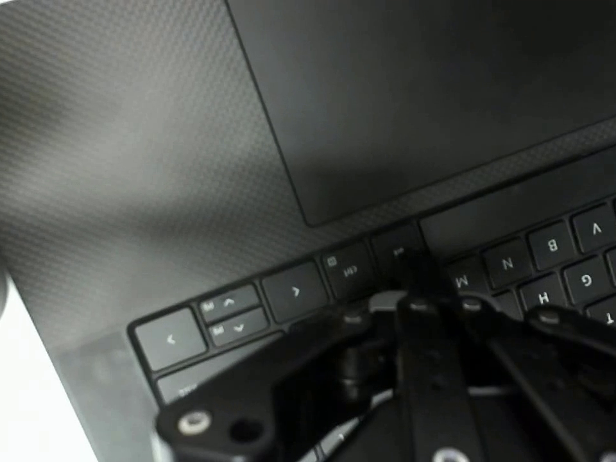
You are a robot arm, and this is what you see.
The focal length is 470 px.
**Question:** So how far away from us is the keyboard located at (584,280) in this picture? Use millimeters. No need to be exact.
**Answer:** Approximately 178 millimetres

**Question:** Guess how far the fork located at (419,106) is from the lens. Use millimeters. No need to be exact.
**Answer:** Not in view

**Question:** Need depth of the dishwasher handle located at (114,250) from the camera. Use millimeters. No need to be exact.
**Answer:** No dishwasher handle in view

